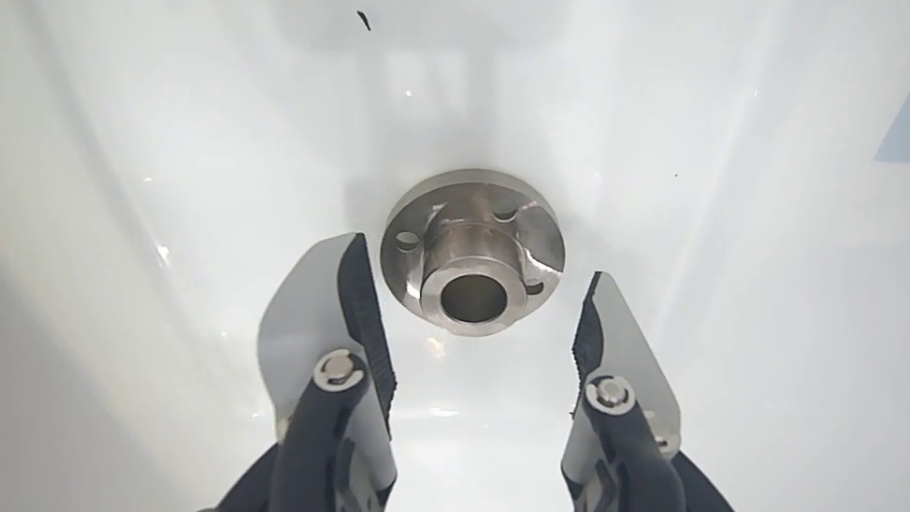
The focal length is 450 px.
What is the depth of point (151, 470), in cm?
20.9
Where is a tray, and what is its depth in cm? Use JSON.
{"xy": [169, 65], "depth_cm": 10.6}
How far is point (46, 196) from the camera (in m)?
0.125
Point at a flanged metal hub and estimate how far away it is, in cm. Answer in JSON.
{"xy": [473, 254], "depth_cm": 12.3}
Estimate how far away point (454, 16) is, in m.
0.103
